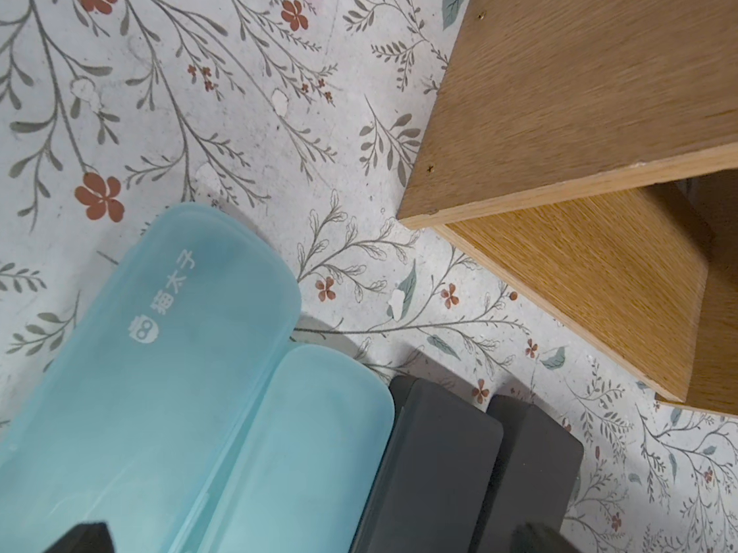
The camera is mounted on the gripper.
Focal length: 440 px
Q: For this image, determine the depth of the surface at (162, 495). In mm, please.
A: 171 mm
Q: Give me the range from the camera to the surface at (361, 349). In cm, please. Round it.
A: 24 cm
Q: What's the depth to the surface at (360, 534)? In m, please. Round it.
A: 0.21 m
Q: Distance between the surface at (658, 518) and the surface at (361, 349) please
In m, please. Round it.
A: 0.35 m
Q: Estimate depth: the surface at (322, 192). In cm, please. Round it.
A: 23 cm
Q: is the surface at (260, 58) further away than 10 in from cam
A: no
